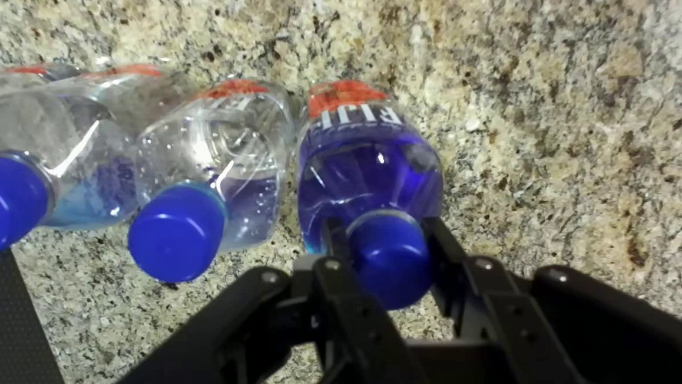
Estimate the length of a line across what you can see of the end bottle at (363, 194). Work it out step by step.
Real span ≈ 6.3 cm
Edge pixels: (297, 187), (442, 203)
Apparent span = √((442 - 297)² + (203 - 187)²) = 146 px
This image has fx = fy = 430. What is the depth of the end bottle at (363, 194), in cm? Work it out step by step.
Depth = focal length × real span / apparent span = 430 × 6.3 / 146 = 18.6 cm
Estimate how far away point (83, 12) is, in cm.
28.5
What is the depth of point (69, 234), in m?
0.35
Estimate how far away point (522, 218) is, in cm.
33.5
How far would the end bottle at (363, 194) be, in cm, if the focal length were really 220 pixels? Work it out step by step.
Depth = focal length × real span / apparent span = 220 × 6.3 / 146 = 9.5 cm
